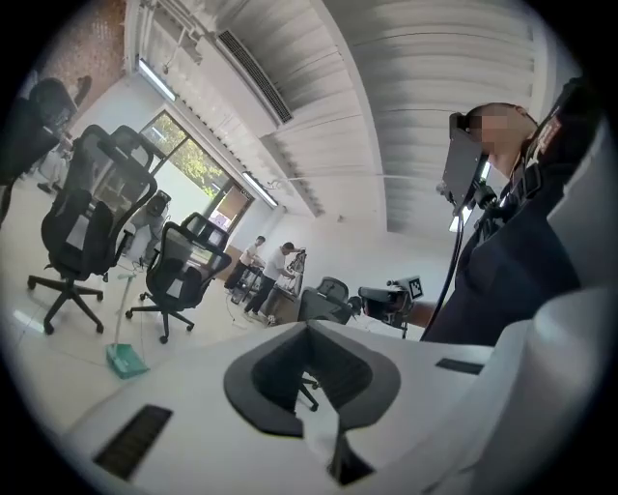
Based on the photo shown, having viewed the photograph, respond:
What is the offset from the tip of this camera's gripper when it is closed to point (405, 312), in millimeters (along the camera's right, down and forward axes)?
(274, 149, 271)

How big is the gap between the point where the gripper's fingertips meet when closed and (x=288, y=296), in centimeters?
376.8

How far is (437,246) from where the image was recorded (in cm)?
332.7

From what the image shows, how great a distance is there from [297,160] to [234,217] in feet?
12.149

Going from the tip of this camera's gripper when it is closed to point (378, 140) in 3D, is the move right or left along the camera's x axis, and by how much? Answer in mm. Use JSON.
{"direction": "right", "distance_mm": 1016}

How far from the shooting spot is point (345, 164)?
294.1 centimetres

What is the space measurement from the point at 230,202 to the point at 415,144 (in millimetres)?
6085

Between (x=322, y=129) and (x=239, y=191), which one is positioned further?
(x=239, y=191)

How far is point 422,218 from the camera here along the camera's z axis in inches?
123.39

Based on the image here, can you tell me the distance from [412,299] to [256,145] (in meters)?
4.689

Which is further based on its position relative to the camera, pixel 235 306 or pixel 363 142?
pixel 235 306

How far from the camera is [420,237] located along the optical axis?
3658 mm

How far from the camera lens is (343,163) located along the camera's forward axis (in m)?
2.942

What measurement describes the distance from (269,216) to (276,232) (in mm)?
953

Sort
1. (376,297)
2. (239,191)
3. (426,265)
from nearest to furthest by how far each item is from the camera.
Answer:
(376,297)
(426,265)
(239,191)

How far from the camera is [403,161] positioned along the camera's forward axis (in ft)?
7.242

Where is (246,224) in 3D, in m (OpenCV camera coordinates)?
(-2.738, -0.898, 5.743)

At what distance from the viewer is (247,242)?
19.086 ft

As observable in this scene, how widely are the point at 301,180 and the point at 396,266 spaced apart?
12.095 feet

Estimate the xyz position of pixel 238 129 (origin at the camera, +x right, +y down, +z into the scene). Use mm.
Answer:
(-2025, -3188, 3088)

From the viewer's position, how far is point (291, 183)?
4119mm

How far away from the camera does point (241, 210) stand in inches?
226.32

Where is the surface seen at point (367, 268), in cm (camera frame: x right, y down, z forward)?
(153.5, 61.6, 393.7)

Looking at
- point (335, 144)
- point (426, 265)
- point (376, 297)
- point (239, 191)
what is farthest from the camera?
point (239, 191)

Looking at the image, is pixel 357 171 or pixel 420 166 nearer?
pixel 420 166

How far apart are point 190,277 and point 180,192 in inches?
180.20

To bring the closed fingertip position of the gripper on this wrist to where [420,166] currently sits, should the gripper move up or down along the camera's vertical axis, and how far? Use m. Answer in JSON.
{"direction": "up", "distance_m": 1.483}
